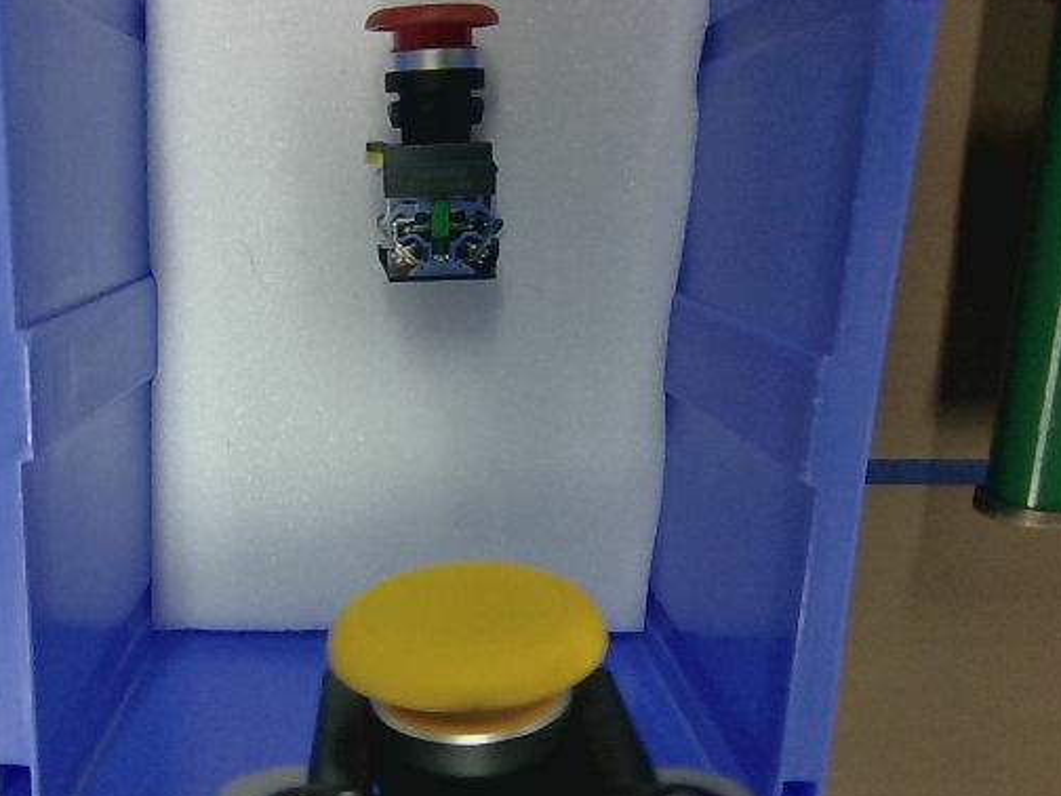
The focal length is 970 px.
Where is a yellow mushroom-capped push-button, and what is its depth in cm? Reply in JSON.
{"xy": [453, 639], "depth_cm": 14.5}
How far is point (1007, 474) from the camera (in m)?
0.30
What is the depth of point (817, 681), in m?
0.24
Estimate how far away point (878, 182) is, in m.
0.21
